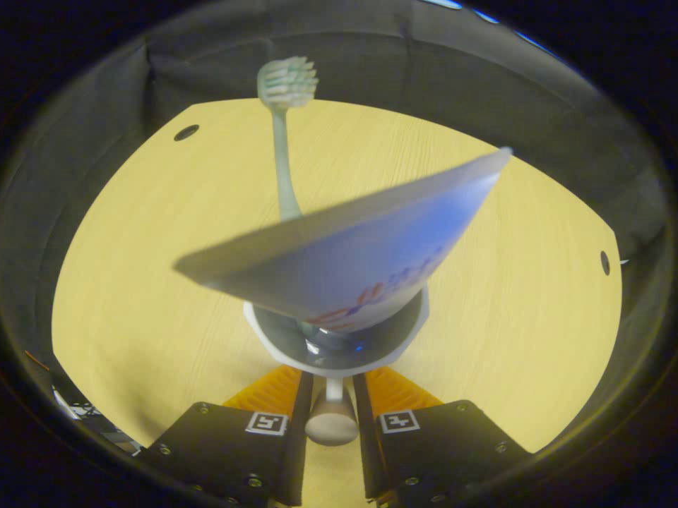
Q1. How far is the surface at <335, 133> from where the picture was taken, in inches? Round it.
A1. It's about 11 inches away.

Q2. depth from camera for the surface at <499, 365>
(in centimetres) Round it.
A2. I'd estimate 15 centimetres.

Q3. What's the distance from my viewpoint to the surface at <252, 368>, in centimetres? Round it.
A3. 16 centimetres, roughly.

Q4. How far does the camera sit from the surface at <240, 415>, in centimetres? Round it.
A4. I'd say 6 centimetres.

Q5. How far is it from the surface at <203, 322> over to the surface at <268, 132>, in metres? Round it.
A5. Around 0.29 metres, point to point.

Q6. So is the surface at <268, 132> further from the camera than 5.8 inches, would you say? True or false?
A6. True.

